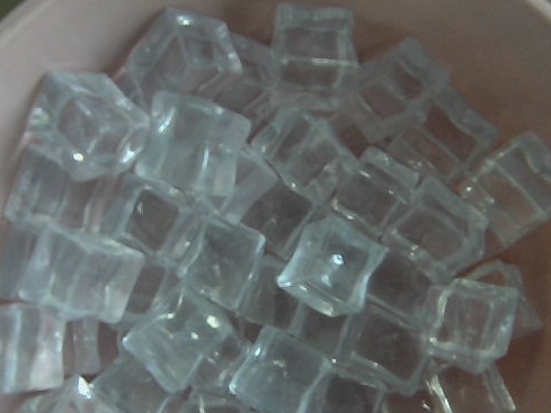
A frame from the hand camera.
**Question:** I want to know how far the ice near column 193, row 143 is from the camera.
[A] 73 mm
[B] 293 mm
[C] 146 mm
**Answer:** [C] 146 mm

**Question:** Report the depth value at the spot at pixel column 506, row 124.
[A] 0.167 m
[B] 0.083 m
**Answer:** [A] 0.167 m

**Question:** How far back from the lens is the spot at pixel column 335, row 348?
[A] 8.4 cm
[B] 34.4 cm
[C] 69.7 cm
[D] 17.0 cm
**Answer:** [D] 17.0 cm

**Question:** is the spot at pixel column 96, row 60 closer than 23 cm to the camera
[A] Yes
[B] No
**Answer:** [A] Yes

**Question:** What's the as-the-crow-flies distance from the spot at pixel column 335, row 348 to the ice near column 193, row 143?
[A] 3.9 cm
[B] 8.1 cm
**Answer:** [B] 8.1 cm

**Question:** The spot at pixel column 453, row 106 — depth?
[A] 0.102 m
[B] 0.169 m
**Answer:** [B] 0.169 m

